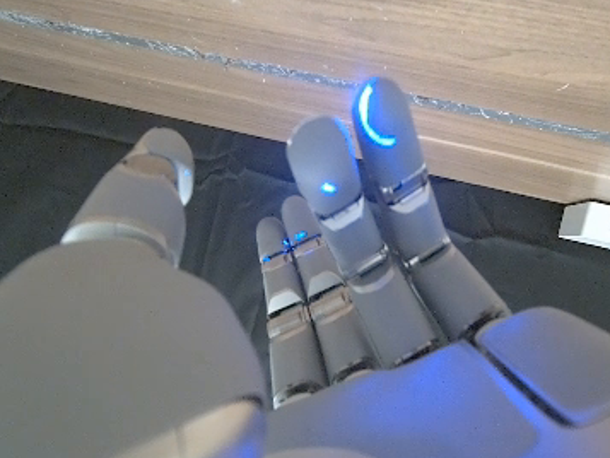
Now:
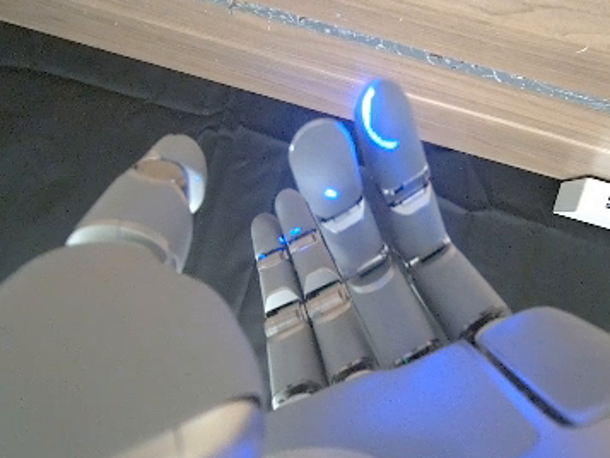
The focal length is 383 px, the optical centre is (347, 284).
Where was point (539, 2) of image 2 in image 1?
[513, 47]
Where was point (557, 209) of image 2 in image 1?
[563, 233]
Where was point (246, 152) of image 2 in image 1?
[250, 194]
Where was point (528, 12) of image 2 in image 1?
[505, 56]
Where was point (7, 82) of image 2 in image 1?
[28, 140]
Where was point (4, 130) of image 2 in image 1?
[24, 184]
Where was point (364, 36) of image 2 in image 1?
[353, 84]
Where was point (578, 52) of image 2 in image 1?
[560, 89]
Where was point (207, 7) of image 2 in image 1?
[205, 65]
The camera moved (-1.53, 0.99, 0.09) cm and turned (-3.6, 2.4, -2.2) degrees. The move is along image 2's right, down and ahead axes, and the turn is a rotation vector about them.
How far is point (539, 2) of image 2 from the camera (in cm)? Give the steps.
Same point in image 1: (513, 47)
Lens distortion: small, but non-square pixels can throw off triangulation
Depth by eye ≈ 20.6 cm
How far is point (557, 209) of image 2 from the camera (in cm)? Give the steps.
Same point in image 1: (563, 233)
Lens distortion: small
Corrected for the turn = (563, 233) rotated by (3.6, -2.4, 2.2) degrees = (546, 218)
Disparity in x = 546 - 557 = -11 px
Pixels from centre = 546 - 347 = 199 px
Depth = (focal length · move right - pixels from centre · move ahead) / disparity = (383 · (-1.53) - 199 · 0.09) / (-11) = (-585.99 - 17.91) / (-11) = -603.9 / (-11) = 54.9 cm
